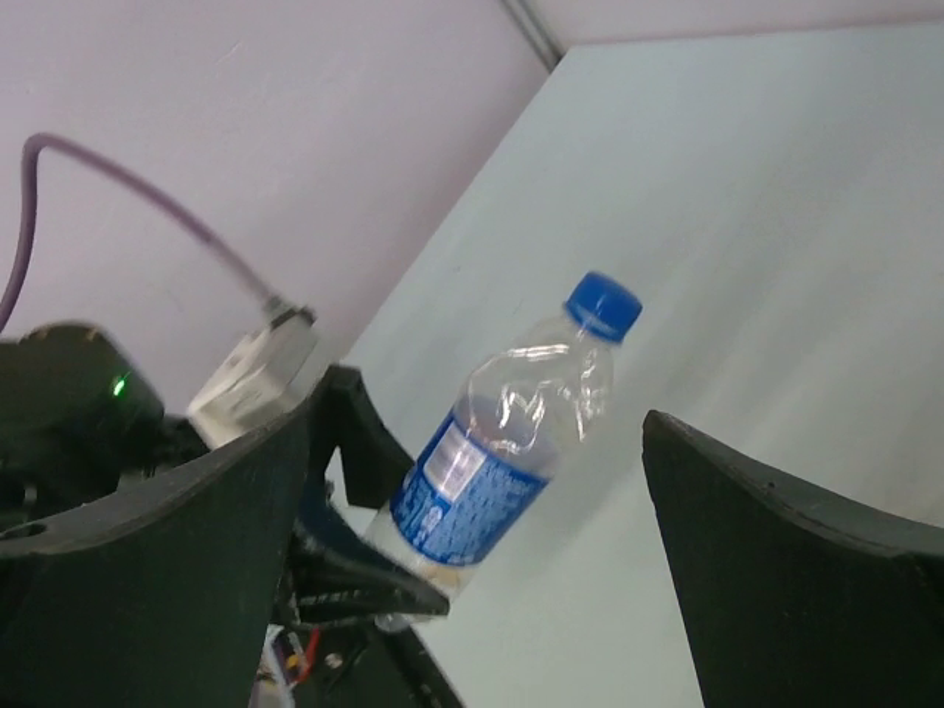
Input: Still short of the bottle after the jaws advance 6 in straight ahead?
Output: Nope
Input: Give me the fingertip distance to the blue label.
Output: Around 5.8 in
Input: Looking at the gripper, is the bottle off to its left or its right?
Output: Right
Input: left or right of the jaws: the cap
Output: Right
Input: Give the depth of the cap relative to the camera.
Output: Around 9.6 in
